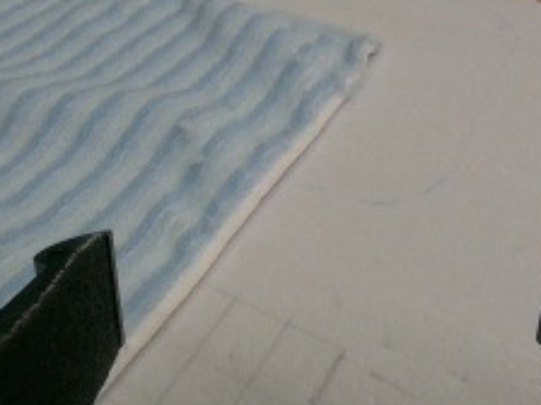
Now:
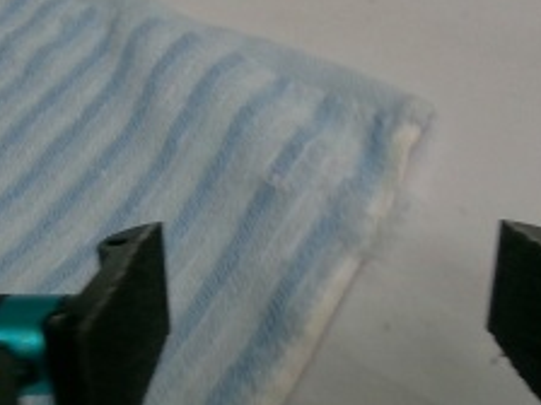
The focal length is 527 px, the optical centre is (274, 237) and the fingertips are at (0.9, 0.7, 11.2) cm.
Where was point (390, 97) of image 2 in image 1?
[357, 35]
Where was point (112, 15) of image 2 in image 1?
out of view
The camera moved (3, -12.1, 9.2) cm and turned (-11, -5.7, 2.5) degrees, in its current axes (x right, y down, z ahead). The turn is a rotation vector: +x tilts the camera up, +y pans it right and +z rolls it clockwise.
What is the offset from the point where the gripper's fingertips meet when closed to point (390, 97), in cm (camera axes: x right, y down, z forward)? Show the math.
In image 1: (357, 35)
Lens distortion: small
With the camera's turn undone = (357, 35) rotated by (11, 5.7, -2.5) degrees = (411, -103)
Shift in y = -103 - 97 = -200 px
Pixels from centre = -103 - 237 = -340 px
Depth = (focal length * move down - pixels from centre * move ahead) / shift = (527 * (-12.1) - (-340) * 9.2) / (-200) = (-6376.7 - (-3128)) / (-200) = -3248.7 / (-200) = 16.2 cm
Right of the camera = (x - centre x) * depth / focal length = (390 - 274) * 16.2 / 527 = 3.6 cm
Down from the camera = (y - centre y) * depth / focal length = (97 - 237) * 16.2 / 527 = -4.3 cm
From the fingertips = (right, down, depth) - fingertips = (3.6, -4.3, 16.2) - (0.9, 0.7, 11.2) = (2.7, -5.0, 5.0) cm
Between the fingers? no
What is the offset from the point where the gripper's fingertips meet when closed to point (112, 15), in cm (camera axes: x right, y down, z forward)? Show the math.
In image 1: out of view, so can't triangulate
Estimated depth: about 20.3 cm
Right of the camera = (x - centre x) * depth / focal length = (112 - 274) * 20.3 / 527 = -6.2 cm
Down from the camera = (y - centre y) * depth / focal length = (15 - 237) * 20.3 / 527 = -8.6 cm
From the fingertips = (right, down, depth) - fingertips = (-6.2, -8.6, 20.3) - (0.9, 0.7, 11.2) = (-7.1, -9.3, 9.1) cm
Between the fingers? no
